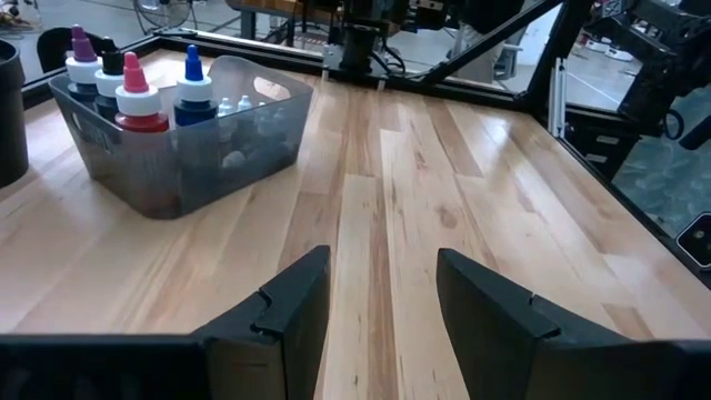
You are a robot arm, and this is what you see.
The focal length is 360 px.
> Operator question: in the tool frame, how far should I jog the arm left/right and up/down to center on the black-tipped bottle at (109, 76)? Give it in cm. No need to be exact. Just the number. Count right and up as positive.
(-20, 5)
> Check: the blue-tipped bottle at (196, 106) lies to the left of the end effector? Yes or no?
Yes
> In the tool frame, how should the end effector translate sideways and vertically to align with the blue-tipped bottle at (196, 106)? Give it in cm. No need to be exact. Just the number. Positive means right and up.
(-15, 3)
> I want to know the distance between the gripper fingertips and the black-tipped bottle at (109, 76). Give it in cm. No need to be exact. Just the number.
28
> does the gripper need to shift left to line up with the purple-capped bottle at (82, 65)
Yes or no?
Yes
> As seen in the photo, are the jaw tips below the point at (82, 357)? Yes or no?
No
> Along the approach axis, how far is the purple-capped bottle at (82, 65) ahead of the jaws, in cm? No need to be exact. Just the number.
20
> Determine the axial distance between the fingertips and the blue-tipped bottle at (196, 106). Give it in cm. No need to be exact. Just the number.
21
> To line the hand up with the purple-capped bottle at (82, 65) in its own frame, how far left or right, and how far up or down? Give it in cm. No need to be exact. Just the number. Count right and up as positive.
(-22, 6)
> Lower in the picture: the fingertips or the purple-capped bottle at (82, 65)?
The fingertips
